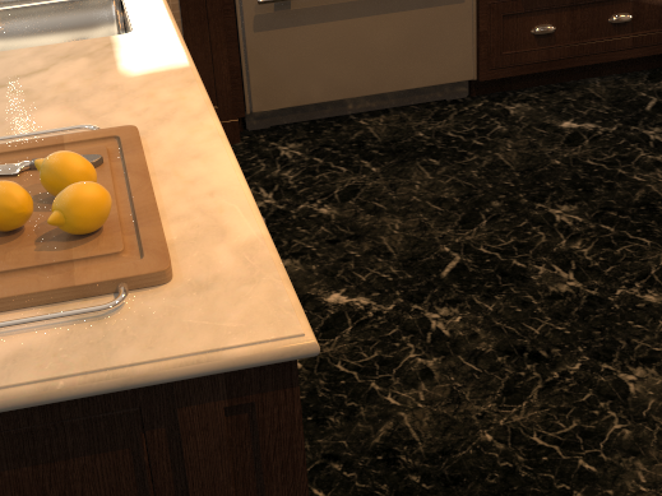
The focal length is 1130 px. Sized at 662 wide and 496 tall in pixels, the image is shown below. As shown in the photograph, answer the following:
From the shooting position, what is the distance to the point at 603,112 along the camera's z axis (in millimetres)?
4293

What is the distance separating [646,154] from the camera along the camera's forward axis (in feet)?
12.9

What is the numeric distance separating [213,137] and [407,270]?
1.49 m

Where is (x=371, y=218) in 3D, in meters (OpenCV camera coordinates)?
(0.13, -0.09, 3.63)

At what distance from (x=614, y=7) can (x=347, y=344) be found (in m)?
2.13

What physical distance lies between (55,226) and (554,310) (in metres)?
1.80

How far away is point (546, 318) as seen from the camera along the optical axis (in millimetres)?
3047

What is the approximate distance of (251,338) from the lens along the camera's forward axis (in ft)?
4.39

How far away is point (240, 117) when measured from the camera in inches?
171

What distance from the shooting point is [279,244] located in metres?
3.51

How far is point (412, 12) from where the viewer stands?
4.21m

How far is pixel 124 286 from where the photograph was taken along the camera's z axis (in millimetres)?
1439

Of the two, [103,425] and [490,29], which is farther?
[490,29]

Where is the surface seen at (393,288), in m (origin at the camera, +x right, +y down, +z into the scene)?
(0.18, 0.12, 3.23)

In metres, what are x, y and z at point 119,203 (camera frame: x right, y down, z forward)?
(-0.32, -0.07, 1.67)

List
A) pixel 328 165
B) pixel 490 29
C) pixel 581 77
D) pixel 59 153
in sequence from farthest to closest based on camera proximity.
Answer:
pixel 581 77 > pixel 490 29 > pixel 328 165 > pixel 59 153

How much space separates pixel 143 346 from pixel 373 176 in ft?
8.63

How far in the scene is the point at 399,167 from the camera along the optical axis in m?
3.97

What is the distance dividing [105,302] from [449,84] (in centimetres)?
323

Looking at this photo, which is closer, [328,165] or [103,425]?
[103,425]

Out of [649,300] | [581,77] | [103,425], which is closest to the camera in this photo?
[103,425]

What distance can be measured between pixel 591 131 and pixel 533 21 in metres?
0.53

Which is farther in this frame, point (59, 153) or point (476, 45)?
point (476, 45)
